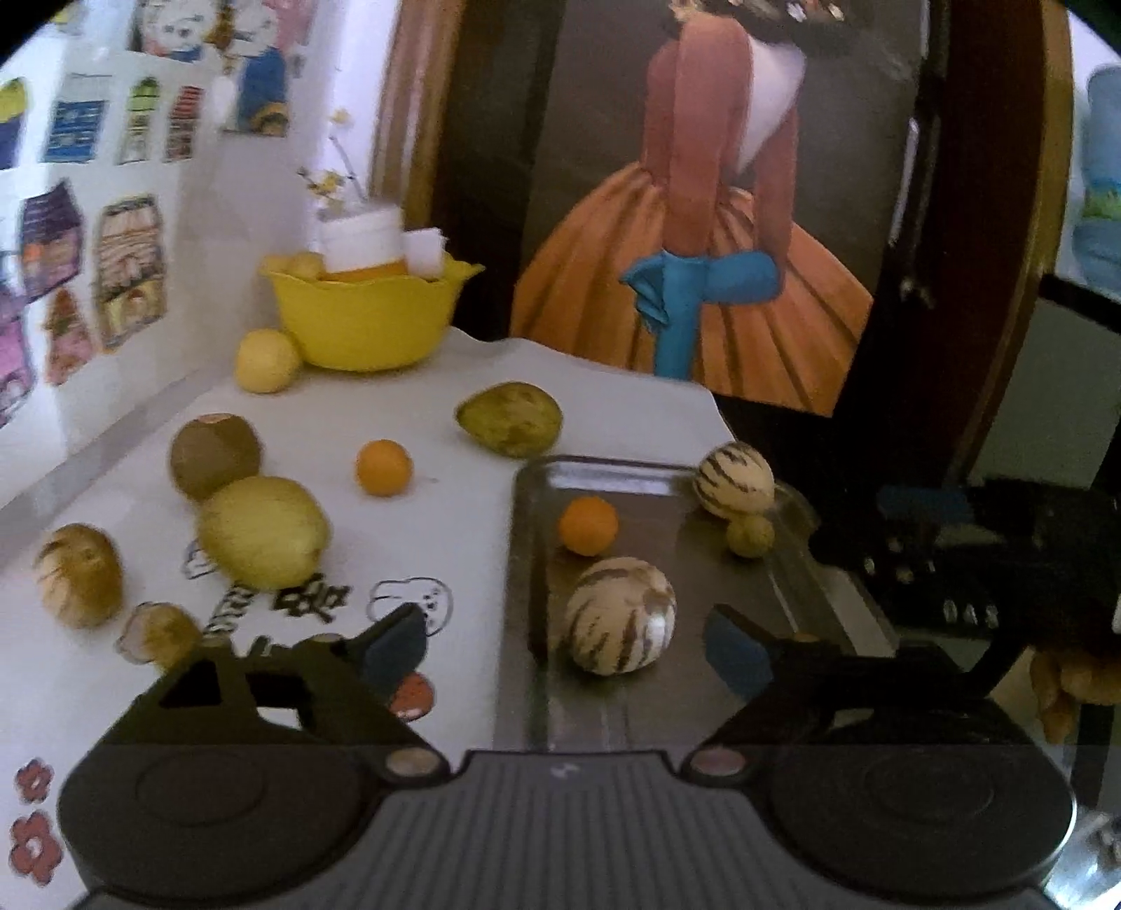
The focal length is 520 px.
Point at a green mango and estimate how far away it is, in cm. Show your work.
Position in the image: (509, 418)
Edge pixels: (467, 399), (557, 438)
Size in the image = √((557 - 467)² + (438 - 399)²) = 98 px
True size ≈ 7.0 cm
Depth = focal length · true size / size in the image = 520 · 7.0 / 98 = 37.1 cm
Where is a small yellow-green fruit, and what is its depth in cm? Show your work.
Position in the image: (750, 535)
Edge pixels: (748, 559), (751, 514)
Size in the image = √((751 - 748)² + (559 - 514)²) = 45 px
True size ≈ 2.7 cm
Depth = focal length · true size / size in the image = 520 · 2.7 / 45 = 31.2 cm
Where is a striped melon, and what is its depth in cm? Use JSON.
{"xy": [621, 614], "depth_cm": 20.2}
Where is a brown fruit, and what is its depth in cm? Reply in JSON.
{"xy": [215, 456], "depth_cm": 24.4}
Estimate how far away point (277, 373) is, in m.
0.383
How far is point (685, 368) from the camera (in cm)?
83.2
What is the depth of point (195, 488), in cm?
24.0
